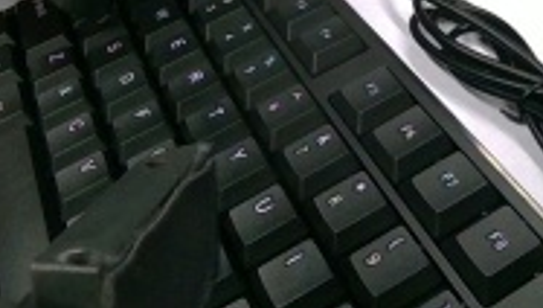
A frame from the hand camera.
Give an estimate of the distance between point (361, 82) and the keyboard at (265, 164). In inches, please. 1.4
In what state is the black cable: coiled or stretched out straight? The black cable is coiled into a bundle.
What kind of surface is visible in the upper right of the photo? A plain white surface
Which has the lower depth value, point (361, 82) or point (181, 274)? point (181, 274)
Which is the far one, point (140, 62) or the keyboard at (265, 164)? point (140, 62)
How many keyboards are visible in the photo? There is one keyboard visible.
